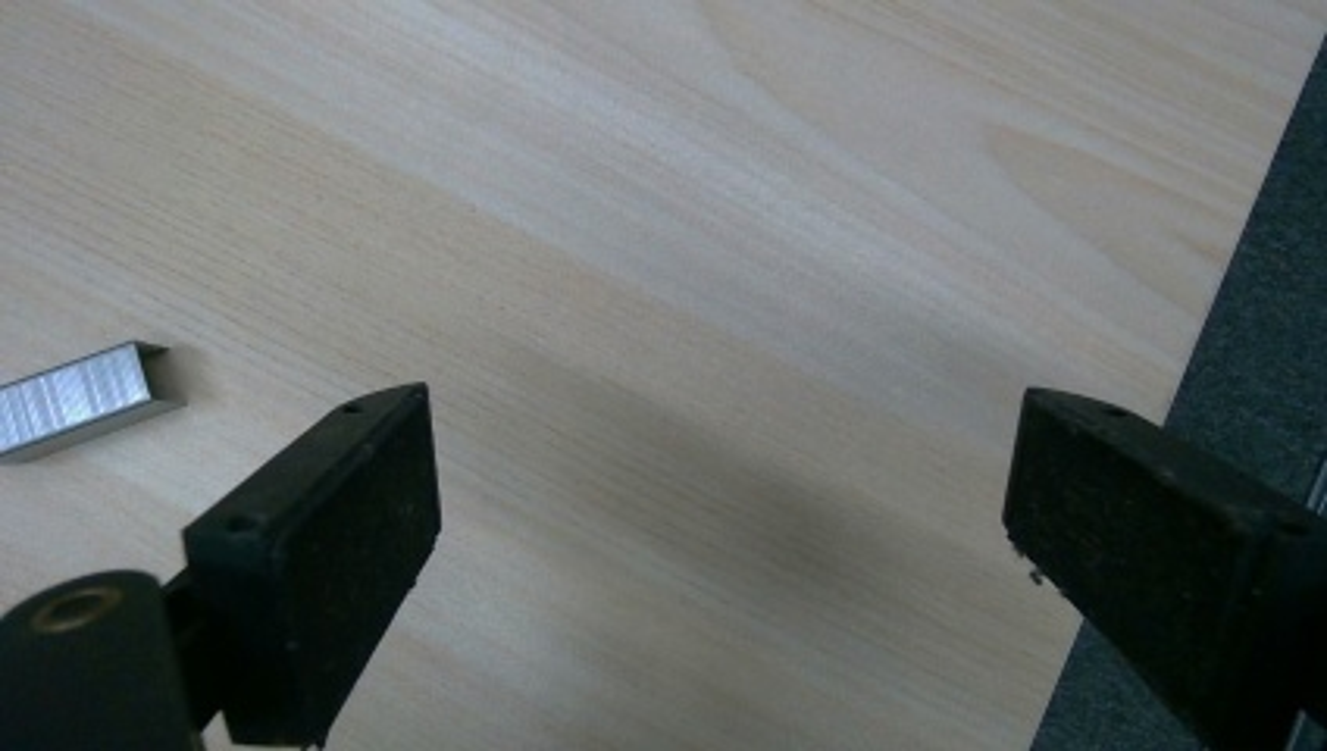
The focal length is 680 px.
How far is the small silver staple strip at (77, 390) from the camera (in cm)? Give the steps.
Physical size ~ 1.5 cm
Opposite edges: (68, 363), (94, 436)
Apparent size = sqrt((94 - 68)**2 + (436 - 363)**2) = 77 px
Depth = focal length * physical size / apparent size = 680 * 1.5 / 77 = 13.2 cm
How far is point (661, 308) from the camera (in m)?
0.138
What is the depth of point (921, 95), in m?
0.144
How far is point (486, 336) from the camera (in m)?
0.137
